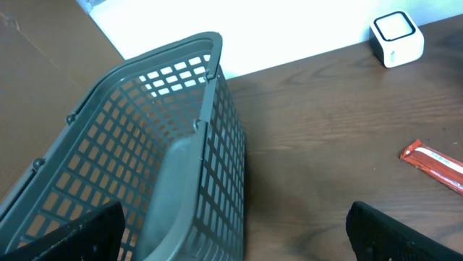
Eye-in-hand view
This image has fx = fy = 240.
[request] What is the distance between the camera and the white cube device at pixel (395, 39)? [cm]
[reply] The white cube device at pixel (395, 39) sits about 55.7 cm away.
